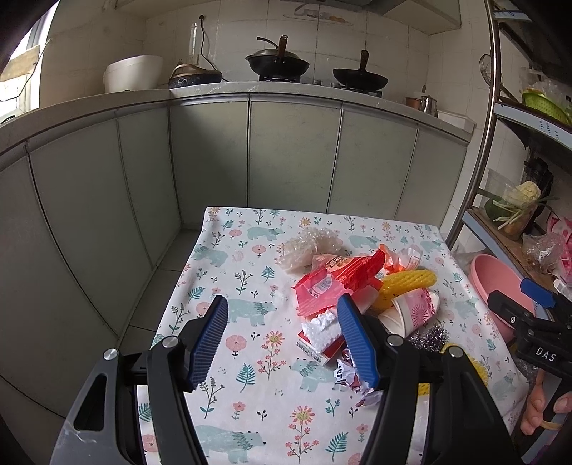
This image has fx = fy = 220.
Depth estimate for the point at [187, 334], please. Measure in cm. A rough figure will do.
8
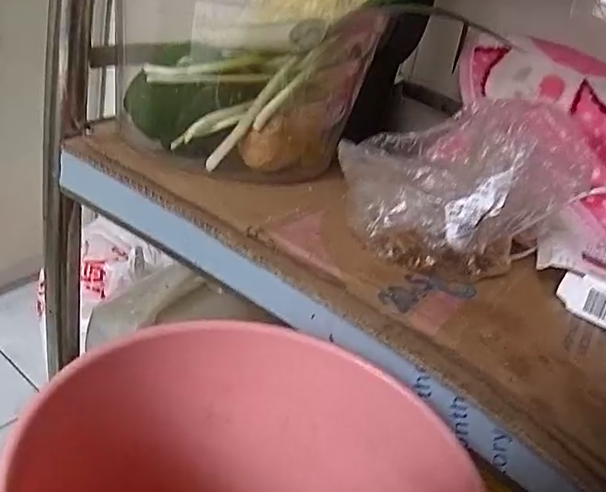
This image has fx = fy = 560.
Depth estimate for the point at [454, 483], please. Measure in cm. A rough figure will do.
26
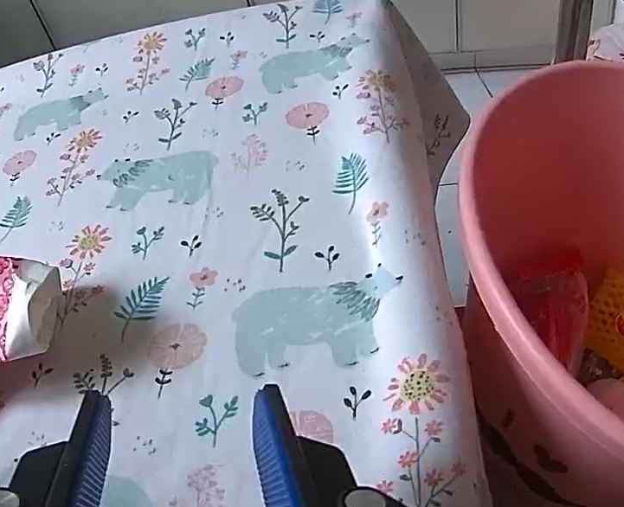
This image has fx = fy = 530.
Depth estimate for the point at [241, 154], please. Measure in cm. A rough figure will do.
26
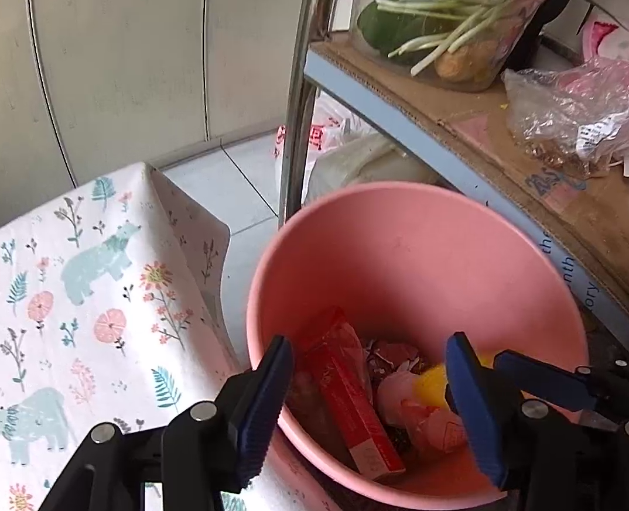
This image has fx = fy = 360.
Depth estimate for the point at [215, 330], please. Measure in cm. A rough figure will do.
20
